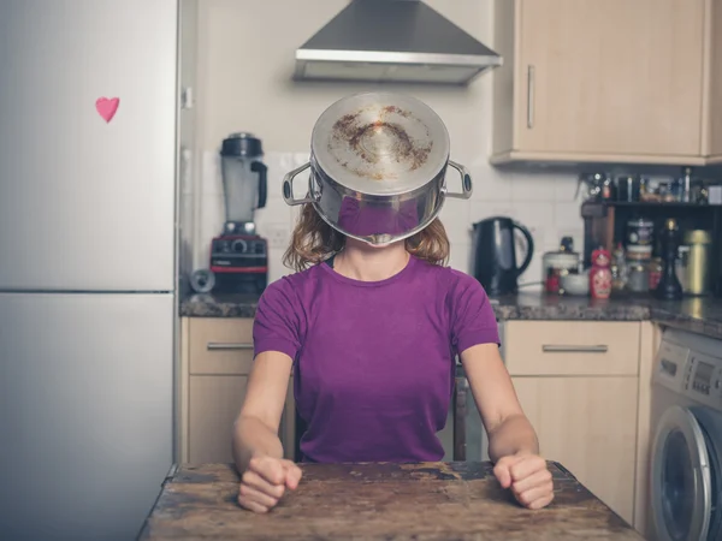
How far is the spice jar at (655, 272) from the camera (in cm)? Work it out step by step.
Edge pixels: (654, 257), (655, 289)
Actual span ≈ 11.4 cm
Span in pixels = √((655 − 654)² + (289 − 257)²) = 32 px
Focal length ≈ 840 px
Depth = focal length × actual span / span in pixels = 840 × 11.4 / 32 = 299.2 cm
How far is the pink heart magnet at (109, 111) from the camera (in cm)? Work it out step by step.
Edge pixels: (107, 97), (107, 122)
Actual span ≈ 7.0 cm
Span in pixels = 122 − 97 = 25 px
Depth = focal length × actual span / span in pixels = 840 × 7.0 / 25 = 235.2 cm
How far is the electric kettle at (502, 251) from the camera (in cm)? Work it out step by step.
Edge pixels: (502, 216), (502, 295)
Actual span ≈ 26.3 cm
Span in pixels = 295 − 216 = 79 px
Depth = focal length × actual span / span in pixels = 840 × 26.3 / 79 = 279.6 cm
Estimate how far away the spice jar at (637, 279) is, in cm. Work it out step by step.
Edge pixels: (637, 261), (637, 292)
Actual span ≈ 11.1 cm
Span in pixels = 292 − 261 = 31 px
Depth = focal length × actual span / span in pixels = 840 × 11.1 / 31 = 300.8 cm
